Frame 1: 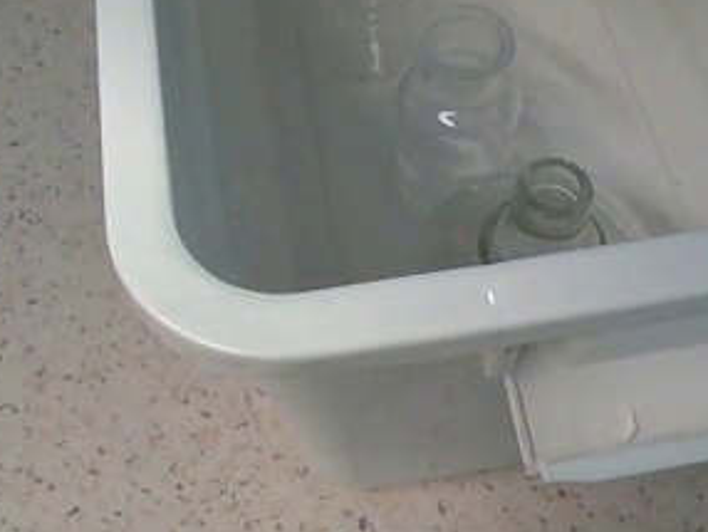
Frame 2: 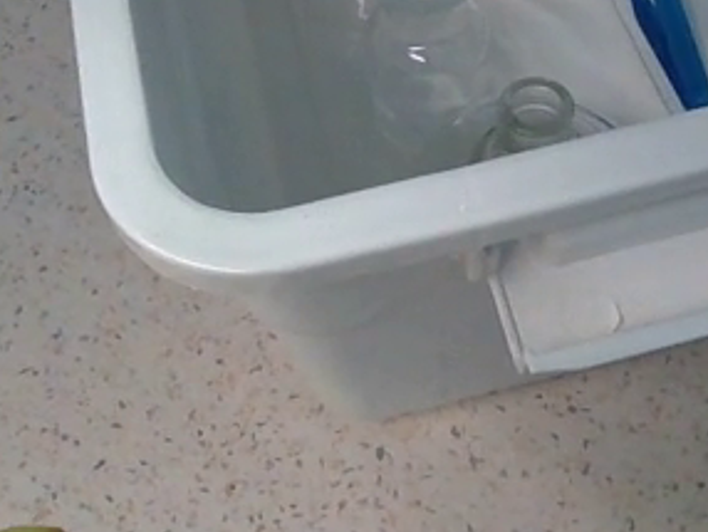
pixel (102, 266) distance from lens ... 37.6 centimetres.
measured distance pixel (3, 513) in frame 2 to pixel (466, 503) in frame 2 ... 15.6 centimetres.
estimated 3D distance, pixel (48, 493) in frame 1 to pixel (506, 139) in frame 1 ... 20.4 centimetres.
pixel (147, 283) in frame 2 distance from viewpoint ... 37.1 centimetres.
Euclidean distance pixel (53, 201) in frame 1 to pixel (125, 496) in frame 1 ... 12.7 centimetres.
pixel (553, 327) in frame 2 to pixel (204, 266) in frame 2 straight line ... 7.0 centimetres.
